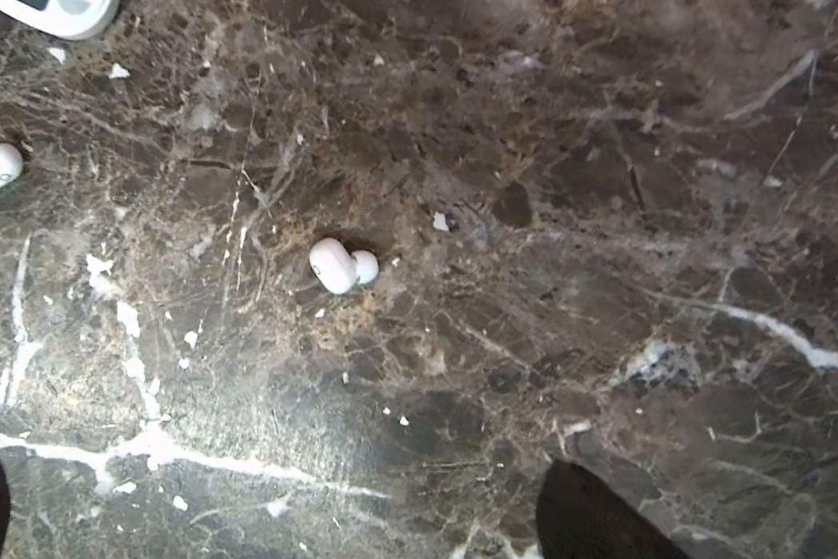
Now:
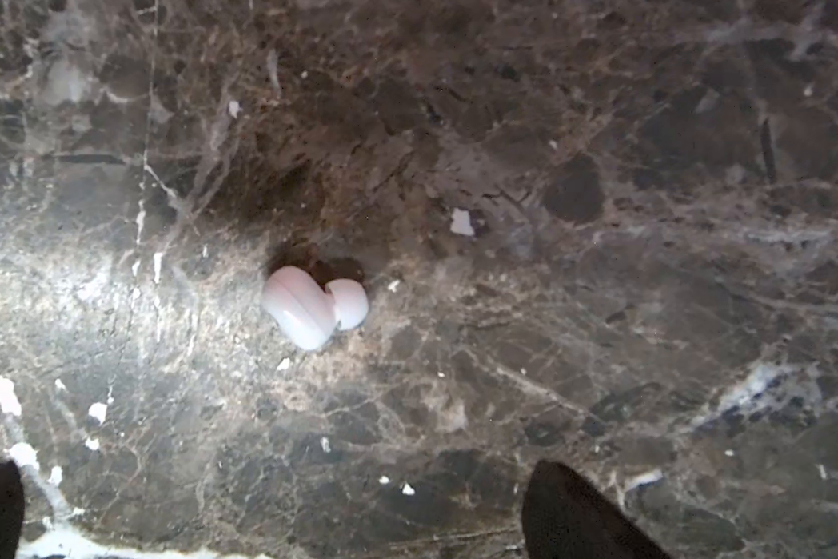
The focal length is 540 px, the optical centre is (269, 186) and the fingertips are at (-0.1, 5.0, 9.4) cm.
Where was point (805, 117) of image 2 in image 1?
[657, 169]
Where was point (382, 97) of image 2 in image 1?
[390, 138]
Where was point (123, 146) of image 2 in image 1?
[230, 157]
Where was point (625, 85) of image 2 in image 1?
[540, 141]
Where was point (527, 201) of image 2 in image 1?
[482, 210]
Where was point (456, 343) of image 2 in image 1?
[438, 307]
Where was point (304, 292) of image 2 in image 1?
[337, 254]
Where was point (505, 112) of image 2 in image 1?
[466, 152]
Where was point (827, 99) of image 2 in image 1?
[669, 158]
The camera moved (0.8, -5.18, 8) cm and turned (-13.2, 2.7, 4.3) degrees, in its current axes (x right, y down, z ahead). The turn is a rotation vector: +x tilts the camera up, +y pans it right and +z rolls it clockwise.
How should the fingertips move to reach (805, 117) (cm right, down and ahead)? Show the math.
Match in image 1: (657, 169)
Lens distortion: small
Without the rotation = (657, 169) rotated by (13.2, -2.7, -4.3) degrees = (627, 15)
Parallax in x = 627 - 805 = -178 px
Pixels from centre = 627 - 269 = 358 px
Depth = (focal length × move right - pixels from centre × move ahead) / parallax = (540 × 0.8 - 358 × 8) / (-178) = (432 - 2864) / (-178) = -2432 / (-178) = 13.7 cm
Right of the camera = (x - centre x) × depth / focal length = (805 - 269) × 13.7 / 540 = 13.6 cm
Down from the camera = (y - centre y) × depth / focal length = (117 - 186) × 13.7 / 540 = -1.8 cm
From the fingertips = (right, down, depth) - fingertips = (13.6, -1.8, 13.7) - (-0.1, 5.0, 9.4) = (13.7, -6.8, 4.3) cm
Between the fingers? no
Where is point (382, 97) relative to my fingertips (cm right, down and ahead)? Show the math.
Match in image 1: (390, 138)
Lens distortion: small
Without the rotation = (390, 138) rotated by (13.2, -2.7, -4.3) degrees = (360, 0)
Parallax in y = 0 - 97 = -97 px
Pixels from centre = 0 - 186 = -186 px
Depth = (focal length × move down - pixels from centre × move ahead) / parallax = (540 × (-5.18) - (-186) × 8) / (-97) = (-2797.2 - (-1488)) / (-97) = -1309.2 / (-97) = 13.5 cm
Right of the camera = (x - centre x) × depth / focal length = (382 - 269) × 13.5 / 540 = 2.8 cm
Down from the camera = (y - centre y) × depth / focal length = (97 - 186) × 13.5 / 540 = -2.2 cm
From the fingertips = (right, down, depth) - fingertips = (2.8, -2.2, 13.5) - (-0.1, 5.0, 9.4) = (2.9, -7.2, 4.1) cm
Between the fingers? no
